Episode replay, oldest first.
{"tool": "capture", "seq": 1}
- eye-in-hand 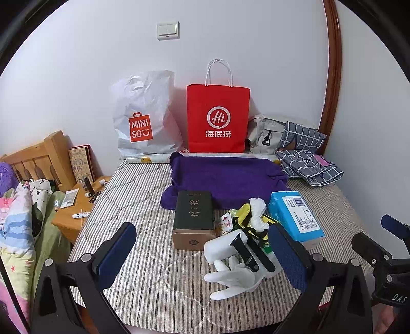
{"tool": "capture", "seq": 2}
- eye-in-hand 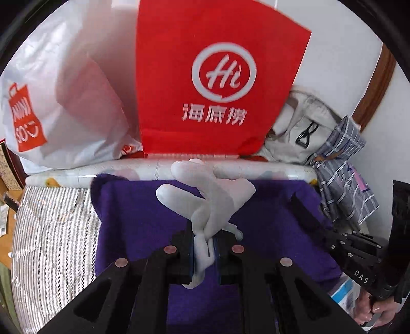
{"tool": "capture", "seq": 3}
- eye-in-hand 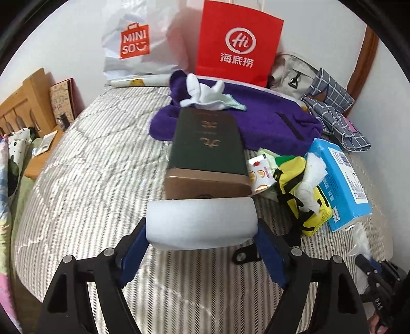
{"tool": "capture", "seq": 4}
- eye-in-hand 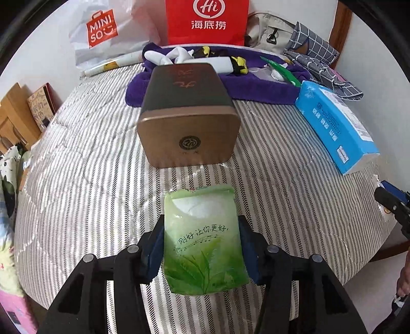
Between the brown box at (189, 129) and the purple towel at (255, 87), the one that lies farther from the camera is the purple towel.
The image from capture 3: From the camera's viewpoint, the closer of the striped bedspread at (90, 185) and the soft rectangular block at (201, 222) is the soft rectangular block.
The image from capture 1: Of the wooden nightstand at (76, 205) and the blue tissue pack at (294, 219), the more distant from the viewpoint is the wooden nightstand.
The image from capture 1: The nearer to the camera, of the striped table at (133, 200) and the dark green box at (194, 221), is the dark green box.
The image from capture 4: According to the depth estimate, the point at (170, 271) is 8.7 cm from the camera.
